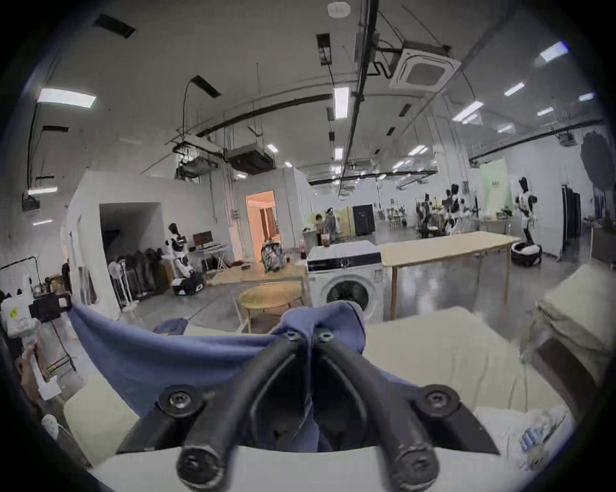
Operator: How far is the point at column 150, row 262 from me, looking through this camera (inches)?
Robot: about 144.0 in
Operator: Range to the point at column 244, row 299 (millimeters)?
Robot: about 1815 mm
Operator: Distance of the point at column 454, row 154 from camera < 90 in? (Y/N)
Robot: N
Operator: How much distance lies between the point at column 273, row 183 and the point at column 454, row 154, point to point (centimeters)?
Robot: about 658.5 cm
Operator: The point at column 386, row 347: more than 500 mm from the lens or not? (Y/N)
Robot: Y
